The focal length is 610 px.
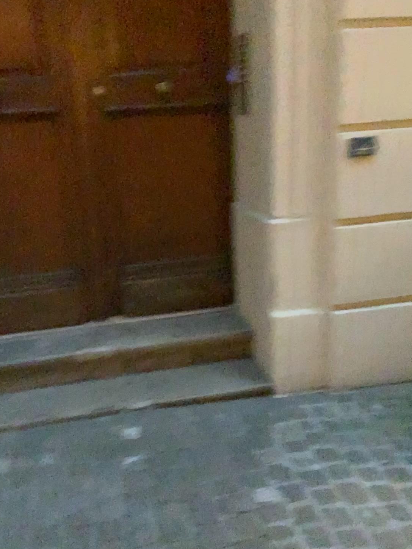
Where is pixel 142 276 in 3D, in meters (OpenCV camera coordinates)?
(-0.32, 0.01, 3.00)

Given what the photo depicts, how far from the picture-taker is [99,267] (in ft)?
9.65

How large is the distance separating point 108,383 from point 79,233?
73 cm

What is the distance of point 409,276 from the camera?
269 centimetres

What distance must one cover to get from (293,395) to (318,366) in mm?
171

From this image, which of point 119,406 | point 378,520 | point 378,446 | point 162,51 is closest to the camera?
point 378,520

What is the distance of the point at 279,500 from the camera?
2.02 metres

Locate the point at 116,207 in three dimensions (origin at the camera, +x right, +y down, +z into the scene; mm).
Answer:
(-426, -318, 2884)

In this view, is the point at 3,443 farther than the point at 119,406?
No

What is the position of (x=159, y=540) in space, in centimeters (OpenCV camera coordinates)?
(-14, 81, 184)

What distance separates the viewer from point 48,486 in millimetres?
2074

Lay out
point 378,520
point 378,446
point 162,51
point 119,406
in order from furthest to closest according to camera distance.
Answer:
point 162,51 > point 119,406 > point 378,446 > point 378,520

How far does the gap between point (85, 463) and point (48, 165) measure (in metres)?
1.34

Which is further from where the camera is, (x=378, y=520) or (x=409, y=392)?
(x=409, y=392)

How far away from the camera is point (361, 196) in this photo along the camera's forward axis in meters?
2.53

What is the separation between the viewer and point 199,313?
3060mm

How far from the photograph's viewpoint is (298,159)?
2.47 metres

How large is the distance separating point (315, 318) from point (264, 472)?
30.1 inches

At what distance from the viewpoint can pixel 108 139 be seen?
278 cm

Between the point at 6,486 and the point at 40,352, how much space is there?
761 mm

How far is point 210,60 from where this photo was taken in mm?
2798

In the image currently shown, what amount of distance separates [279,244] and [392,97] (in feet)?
2.40

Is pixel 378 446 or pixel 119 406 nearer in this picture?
pixel 378 446
